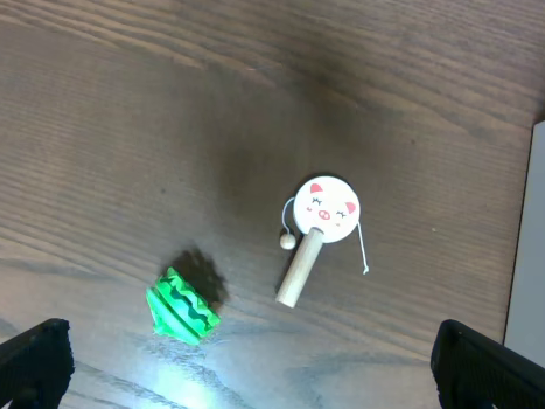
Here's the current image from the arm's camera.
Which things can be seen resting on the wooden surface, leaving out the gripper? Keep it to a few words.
A rattle drum, a small green object and a grey-white panel or box
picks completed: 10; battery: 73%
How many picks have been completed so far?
10 picks have been completed so far.
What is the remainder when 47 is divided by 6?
The remainder is 5
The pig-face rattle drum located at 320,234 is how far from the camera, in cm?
28.5 cm
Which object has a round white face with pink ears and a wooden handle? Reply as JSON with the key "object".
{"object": "rattle drum"}
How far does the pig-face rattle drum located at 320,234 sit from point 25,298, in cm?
22.8 cm
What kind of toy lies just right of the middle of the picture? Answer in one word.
Drum
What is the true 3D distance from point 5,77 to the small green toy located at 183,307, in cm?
24.4 cm
